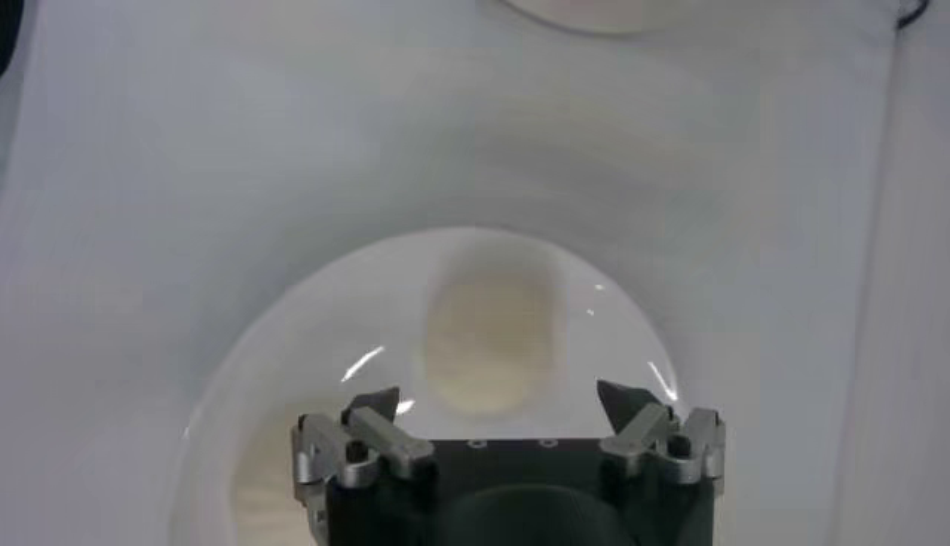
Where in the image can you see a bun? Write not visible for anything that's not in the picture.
(490, 344)
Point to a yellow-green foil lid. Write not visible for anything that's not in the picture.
not visible
